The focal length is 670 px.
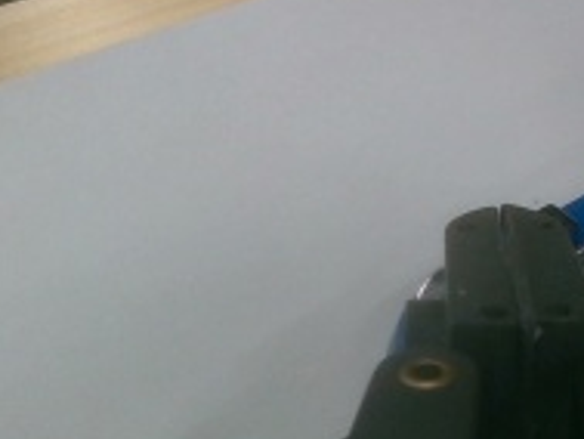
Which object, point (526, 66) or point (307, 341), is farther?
point (526, 66)

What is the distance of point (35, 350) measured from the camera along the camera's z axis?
0.502 feet

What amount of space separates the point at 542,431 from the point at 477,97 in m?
0.14

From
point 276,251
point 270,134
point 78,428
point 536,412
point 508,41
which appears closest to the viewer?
point 536,412

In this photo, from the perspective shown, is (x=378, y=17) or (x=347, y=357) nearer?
(x=347, y=357)

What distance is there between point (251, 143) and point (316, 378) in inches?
3.13

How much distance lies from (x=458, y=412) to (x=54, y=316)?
0.379 feet

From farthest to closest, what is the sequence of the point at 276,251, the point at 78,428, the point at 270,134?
the point at 270,134, the point at 276,251, the point at 78,428

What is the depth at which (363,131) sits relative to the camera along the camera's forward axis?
19.2cm

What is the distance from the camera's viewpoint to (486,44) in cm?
21.8

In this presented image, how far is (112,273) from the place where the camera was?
16.6 cm

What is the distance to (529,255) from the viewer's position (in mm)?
88

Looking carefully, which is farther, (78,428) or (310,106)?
(310,106)

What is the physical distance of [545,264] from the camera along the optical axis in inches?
3.36

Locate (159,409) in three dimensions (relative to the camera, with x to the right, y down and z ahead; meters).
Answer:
(-0.025, 0.037, 0.138)

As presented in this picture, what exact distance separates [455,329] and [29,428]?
0.10m

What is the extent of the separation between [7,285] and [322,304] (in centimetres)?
7.2

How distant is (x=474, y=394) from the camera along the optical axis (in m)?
0.07

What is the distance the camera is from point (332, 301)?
0.15 m

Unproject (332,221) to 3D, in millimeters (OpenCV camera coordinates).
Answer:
(11, 0, 168)

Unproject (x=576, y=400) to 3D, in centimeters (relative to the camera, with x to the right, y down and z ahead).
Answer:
(3.2, 2.1, 7.1)

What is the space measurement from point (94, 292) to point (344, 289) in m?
0.06

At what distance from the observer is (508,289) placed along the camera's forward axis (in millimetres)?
83
